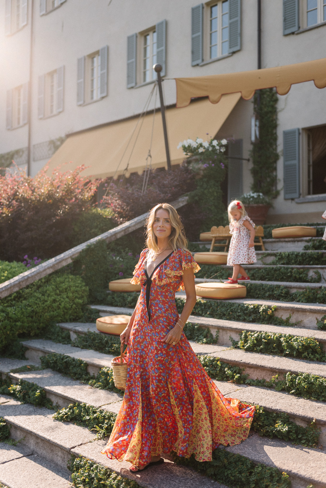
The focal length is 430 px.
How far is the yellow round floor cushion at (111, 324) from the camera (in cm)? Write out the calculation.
Edges: (96, 320), (129, 320)
True span ≈ 38.6 cm
Apparent span = 129 − 96 = 33 px
Distance from the camera = focal length × true span ÷ apparent span = 430 × 38.6 ÷ 33 = 503.0 cm
